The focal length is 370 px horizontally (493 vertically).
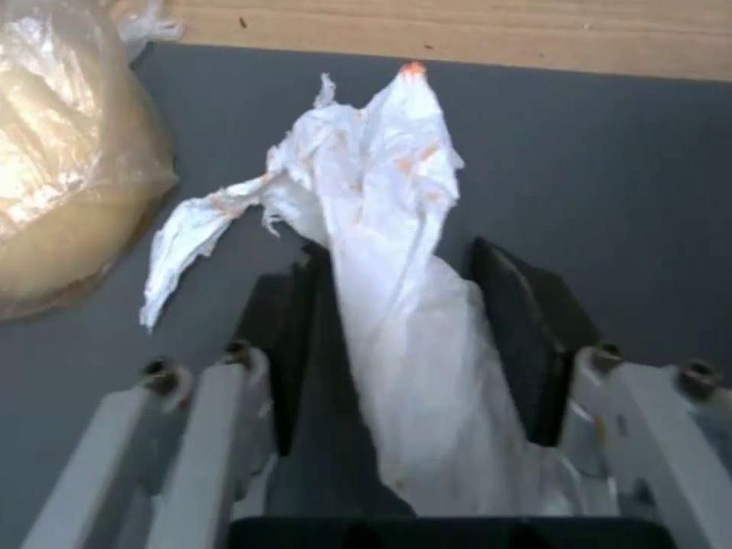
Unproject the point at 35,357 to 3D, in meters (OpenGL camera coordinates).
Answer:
(-0.102, -0.019, -0.114)

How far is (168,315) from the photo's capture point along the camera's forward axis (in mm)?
119

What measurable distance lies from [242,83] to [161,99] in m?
0.04

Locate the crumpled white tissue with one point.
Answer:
(390, 228)

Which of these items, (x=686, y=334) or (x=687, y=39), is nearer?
(x=686, y=334)

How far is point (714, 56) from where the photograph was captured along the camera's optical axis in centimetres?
15.1

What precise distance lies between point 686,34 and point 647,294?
0.11 metres

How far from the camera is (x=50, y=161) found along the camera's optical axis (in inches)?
4.46

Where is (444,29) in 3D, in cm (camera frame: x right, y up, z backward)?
(3.5, 8.3, -16.7)

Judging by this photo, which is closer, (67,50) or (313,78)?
(67,50)

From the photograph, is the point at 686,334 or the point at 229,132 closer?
the point at 686,334

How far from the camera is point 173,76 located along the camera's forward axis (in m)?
0.16

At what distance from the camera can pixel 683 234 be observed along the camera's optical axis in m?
0.12

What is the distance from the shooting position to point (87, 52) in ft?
0.39

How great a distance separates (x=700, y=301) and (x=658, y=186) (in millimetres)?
33

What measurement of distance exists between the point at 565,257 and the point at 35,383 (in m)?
0.17

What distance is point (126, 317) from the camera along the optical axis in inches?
4.66

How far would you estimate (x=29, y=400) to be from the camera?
0.358 ft
